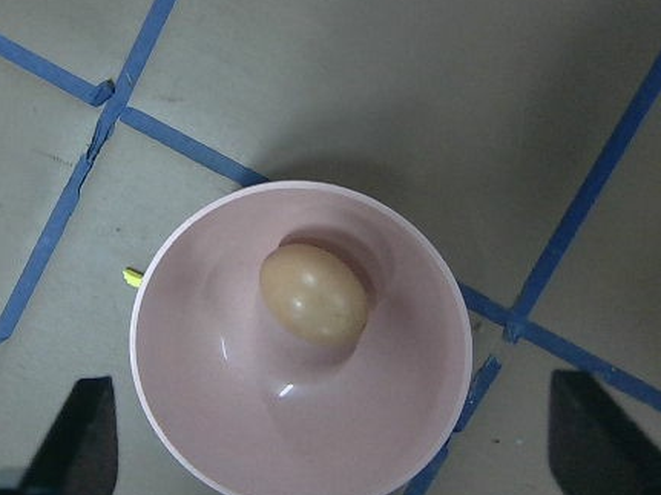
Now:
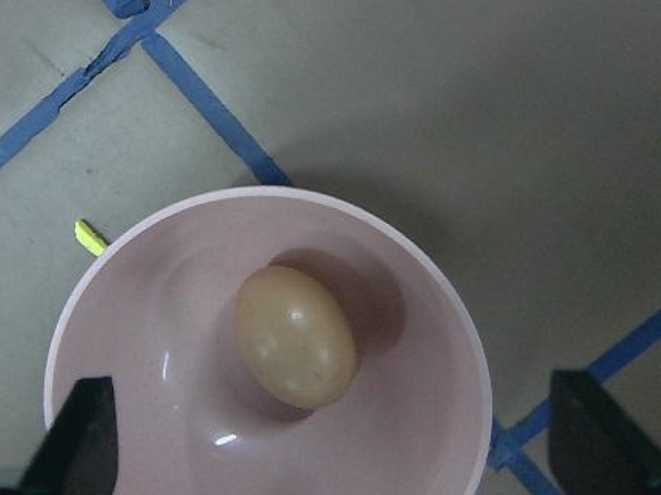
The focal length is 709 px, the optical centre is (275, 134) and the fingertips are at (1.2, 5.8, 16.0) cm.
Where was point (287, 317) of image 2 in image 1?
[301, 281]
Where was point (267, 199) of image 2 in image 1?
[252, 197]
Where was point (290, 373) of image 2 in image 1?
[319, 322]
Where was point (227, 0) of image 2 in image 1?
[171, 62]
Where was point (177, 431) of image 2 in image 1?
[254, 398]
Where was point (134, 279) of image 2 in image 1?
[176, 295]
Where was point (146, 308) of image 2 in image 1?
[195, 315]
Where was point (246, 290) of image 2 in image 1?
[263, 272]
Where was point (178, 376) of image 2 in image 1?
[240, 356]
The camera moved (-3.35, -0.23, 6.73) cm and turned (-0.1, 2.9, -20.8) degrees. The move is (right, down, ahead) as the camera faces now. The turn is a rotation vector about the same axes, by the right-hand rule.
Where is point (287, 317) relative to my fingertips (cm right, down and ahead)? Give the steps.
Same point in image 1: (301, 281)
Lens distortion: small
With the camera's turn undone = (301, 281) rotated by (0.1, -2.9, 20.8) degrees = (212, 273)
Disparity in x = 212 - 287 = -75 px
Pixels from centre = 212 - 275 = -63 px
Depth = (focal length × move right - pixels from centre × move ahead) / disparity = (709 × (-3.35) - (-63) × 6.73) / (-75) = (-2375.15 - (-423.99)) / (-75) = -1951.16 / (-75) = 26.0 cm
Right of the camera = (x - centre x) × depth / focal length = (287 - 275) × 26.0 / 709 = 0.4 cm
Down from the camera = (y - centre y) × depth / focal length = (317 - 134) × 26.0 / 709 = 6.7 cm
From the fingertips = (right, down, depth) - fingertips = (0.4, 6.7, 26.0) - (1.2, 5.8, 16.0) = (-0.8, 0.9, 10.0) cm
Between the fingers? no
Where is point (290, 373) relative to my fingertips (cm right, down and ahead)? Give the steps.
Same point in image 1: (319, 322)
Lens distortion: small
With the camera's turn undone = (319, 322) rotated by (0.1, -2.9, 20.8) degrees = (214, 318)
Disparity in x = 214 - 290 = -76 px
Pixels from centre = 214 - 275 = -61 px
Depth = (focal length × move right - pixels from centre × move ahead) / disparity = (709 × (-3.35) - (-61) × 6.73) / (-76) = (-2375.15 - (-410.53)) / (-76) = -1964.62 / (-76) = 25.9 cm
Right of the camera = (x - centre x) × depth / focal length = (290 - 275) × 25.9 / 709 = 0.5 cm
Down from the camera = (y - centre y) × depth / focal length = (373 - 134) × 25.9 / 709 = 8.7 cm
From the fingertips = (right, down, depth) - fingertips = (0.5, 8.7, 25.9) - (1.2, 5.8, 16.0) = (-0.7, 2.9, 9.9) cm
Between the fingers? no
